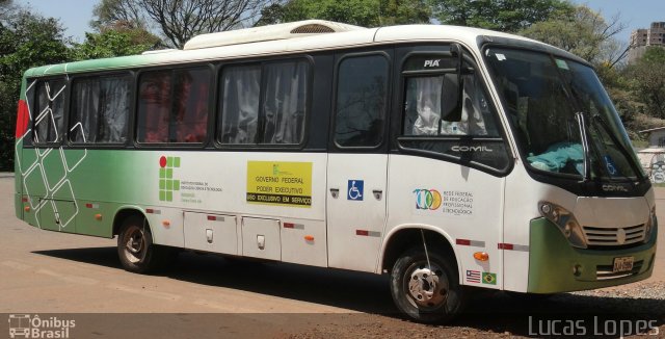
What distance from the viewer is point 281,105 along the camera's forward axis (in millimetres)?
9609

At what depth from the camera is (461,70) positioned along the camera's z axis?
25.7ft

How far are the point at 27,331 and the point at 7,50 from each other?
42.7 meters

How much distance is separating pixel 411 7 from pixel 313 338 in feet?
183

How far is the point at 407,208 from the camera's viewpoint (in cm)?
818

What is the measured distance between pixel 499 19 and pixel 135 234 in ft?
177

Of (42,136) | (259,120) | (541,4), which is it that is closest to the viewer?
(259,120)

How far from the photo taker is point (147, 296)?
9.63m

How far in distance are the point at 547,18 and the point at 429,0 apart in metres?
9.30

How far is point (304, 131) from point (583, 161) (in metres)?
3.16

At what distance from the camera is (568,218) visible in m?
7.35

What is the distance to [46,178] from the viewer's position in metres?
12.7

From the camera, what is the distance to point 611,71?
208ft

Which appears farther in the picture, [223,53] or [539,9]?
[539,9]

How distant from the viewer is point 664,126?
64625 mm

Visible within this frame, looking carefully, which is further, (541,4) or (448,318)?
(541,4)

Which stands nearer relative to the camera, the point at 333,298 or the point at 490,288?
the point at 490,288

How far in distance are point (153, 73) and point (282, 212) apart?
331cm

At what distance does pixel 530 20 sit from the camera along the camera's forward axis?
6269 centimetres

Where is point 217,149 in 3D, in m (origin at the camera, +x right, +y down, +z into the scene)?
(-1.45, -0.26, 10.27)

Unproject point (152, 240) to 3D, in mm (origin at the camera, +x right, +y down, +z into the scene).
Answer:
(-2487, 982, 11180)

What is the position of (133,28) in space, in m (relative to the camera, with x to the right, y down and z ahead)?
(-14.55, -10.30, 59.25)

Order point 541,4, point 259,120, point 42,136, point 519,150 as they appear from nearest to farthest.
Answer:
point 519,150, point 259,120, point 42,136, point 541,4
